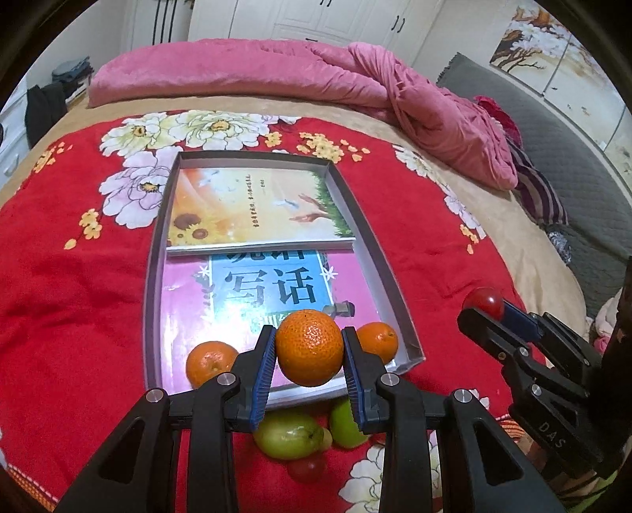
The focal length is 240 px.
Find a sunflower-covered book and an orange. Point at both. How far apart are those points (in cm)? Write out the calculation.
Sunflower-covered book: pixel (224, 209), depth: about 25.2 cm
Orange: pixel (308, 341), depth: about 10.1 cm
Difference across the image: about 13.5 cm
Depth difference = 25.2 - 10.1 = 15.1 cm
Distance = sqrt(difference across the image^2 + depth difference^2) = sqrt(13.5^2 + 15.1^2) = 20.3 cm
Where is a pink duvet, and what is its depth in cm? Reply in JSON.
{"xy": [363, 77], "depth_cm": 57.5}
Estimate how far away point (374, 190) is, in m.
0.36
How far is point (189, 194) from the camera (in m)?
0.25
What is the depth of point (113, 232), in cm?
19.4
